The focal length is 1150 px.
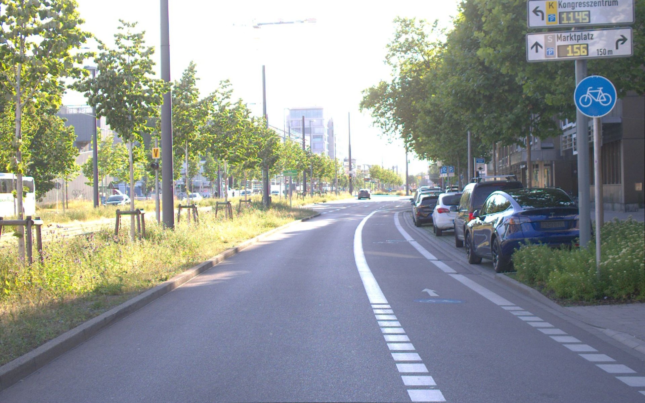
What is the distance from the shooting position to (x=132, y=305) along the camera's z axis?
14.0 metres

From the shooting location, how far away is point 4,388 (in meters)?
8.51

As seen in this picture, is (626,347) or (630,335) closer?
(626,347)

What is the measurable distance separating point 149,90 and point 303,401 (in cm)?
1956

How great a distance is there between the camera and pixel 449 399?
8326 mm

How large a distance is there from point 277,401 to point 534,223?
46.9 ft

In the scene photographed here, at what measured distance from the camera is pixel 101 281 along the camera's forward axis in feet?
54.1

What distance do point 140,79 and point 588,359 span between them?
17.7m

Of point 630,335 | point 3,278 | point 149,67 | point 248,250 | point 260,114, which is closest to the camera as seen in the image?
point 630,335

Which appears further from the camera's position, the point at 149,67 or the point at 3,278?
the point at 149,67

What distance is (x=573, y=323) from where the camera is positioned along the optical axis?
44.5 feet

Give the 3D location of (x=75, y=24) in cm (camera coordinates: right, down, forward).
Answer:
(-362, -255, 1704)

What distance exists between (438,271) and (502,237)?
57.9 inches

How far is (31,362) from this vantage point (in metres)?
9.32

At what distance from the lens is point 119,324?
42.3 ft

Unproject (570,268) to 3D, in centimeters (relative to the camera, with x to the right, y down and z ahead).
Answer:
(392, 111, 1805)

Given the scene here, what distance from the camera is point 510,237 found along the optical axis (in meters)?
22.3

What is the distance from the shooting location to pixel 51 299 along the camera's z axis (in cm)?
1492

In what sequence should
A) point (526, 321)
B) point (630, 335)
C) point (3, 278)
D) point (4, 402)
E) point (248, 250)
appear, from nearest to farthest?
1. point (4, 402)
2. point (630, 335)
3. point (526, 321)
4. point (3, 278)
5. point (248, 250)

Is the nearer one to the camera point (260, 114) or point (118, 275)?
point (118, 275)

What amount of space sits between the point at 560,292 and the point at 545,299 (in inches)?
28.9

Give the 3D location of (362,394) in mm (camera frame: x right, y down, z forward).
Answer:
(317, 1457, 8587)

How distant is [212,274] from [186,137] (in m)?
17.7
